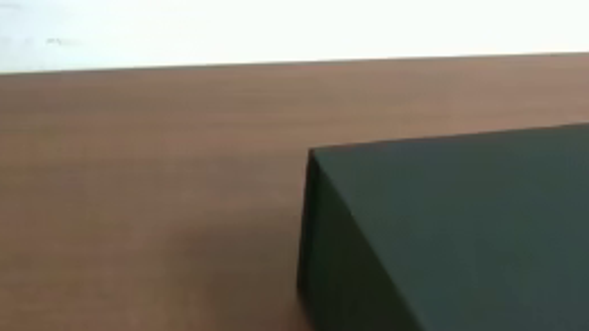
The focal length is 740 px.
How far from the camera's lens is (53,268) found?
0.38 m

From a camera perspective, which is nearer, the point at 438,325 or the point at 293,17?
the point at 438,325

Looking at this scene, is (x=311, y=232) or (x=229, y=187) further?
(x=229, y=187)

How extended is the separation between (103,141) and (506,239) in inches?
12.06

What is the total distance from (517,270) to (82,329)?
0.652 ft

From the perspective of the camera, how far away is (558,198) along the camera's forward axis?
1.027 ft

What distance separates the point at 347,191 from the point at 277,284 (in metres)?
0.10

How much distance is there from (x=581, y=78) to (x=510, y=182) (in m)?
0.36

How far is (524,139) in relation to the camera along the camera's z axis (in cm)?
35.5

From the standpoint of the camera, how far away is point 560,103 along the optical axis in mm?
597

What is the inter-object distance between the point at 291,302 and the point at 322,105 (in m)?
0.23

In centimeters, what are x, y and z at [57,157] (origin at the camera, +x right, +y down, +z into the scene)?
(-15.8, -0.6, 48.0)

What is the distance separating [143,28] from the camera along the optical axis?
0.60 m

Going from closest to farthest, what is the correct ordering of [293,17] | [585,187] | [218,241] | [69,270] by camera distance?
[585,187], [69,270], [218,241], [293,17]

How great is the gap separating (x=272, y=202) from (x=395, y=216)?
6.46 inches

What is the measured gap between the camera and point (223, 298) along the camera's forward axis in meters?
0.37

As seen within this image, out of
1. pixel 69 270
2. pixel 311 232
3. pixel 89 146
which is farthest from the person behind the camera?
pixel 89 146

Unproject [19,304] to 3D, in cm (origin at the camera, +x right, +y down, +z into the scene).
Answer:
(-13.8, 6.9, 35.2)

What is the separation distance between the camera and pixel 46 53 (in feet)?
1.96

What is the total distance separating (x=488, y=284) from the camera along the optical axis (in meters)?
0.26

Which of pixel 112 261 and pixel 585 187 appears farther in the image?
pixel 112 261

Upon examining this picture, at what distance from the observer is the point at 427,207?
0.986ft

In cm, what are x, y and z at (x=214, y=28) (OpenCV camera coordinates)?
(-6.7, -11.0, 61.4)
